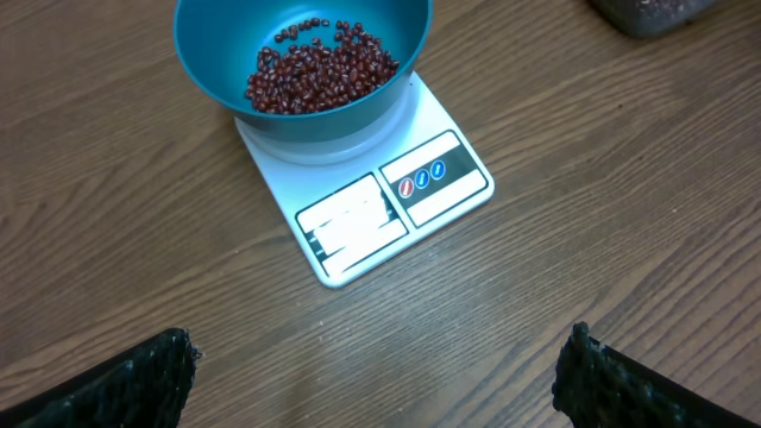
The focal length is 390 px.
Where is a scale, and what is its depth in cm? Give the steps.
Position in the image: (371, 188)
Endpoints: (281, 207), (445, 111)
Size in the image = √((445 - 281)² + (207 - 111)²) = 190 px
Physical size ≈ 15.0 cm
Depth = focal length · physical size / size in the image = 390 · 15.0 / 190 = 30.8 cm
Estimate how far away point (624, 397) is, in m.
0.071
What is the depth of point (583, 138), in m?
0.325
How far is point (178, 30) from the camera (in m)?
0.245
